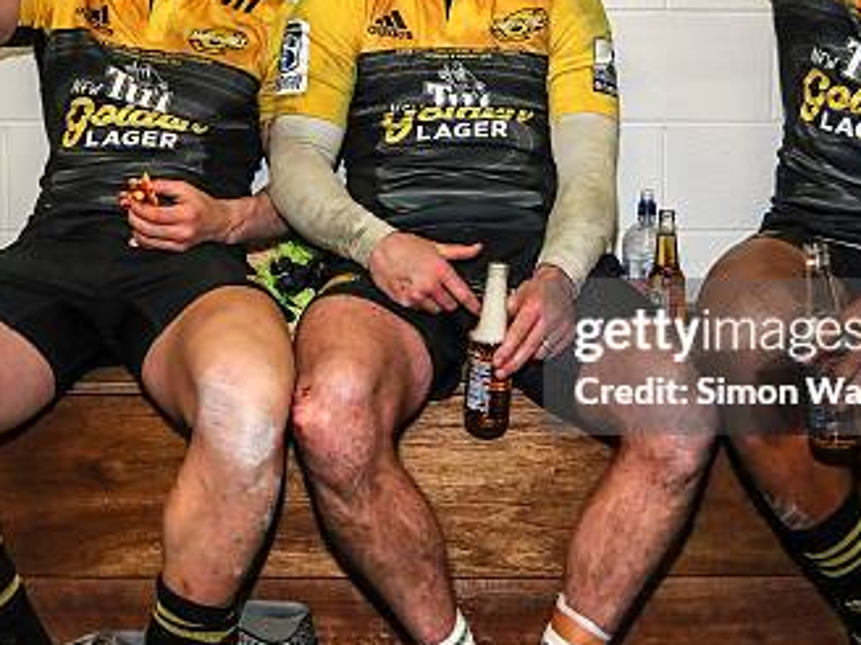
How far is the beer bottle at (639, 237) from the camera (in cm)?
301.8
